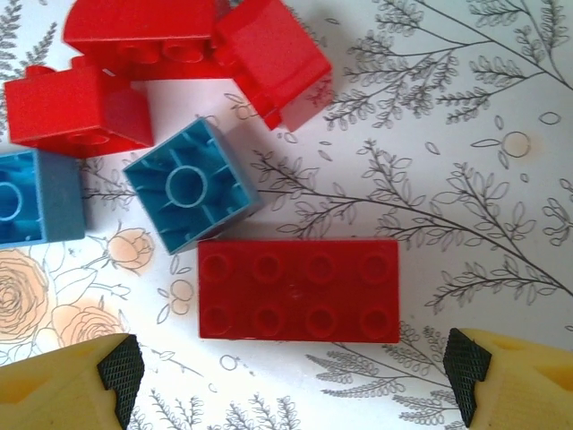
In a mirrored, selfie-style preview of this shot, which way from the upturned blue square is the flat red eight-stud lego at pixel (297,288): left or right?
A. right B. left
B

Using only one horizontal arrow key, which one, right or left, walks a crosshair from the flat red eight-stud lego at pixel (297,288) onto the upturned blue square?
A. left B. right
A

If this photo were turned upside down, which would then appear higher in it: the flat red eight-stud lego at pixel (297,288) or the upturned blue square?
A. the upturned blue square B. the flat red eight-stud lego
B

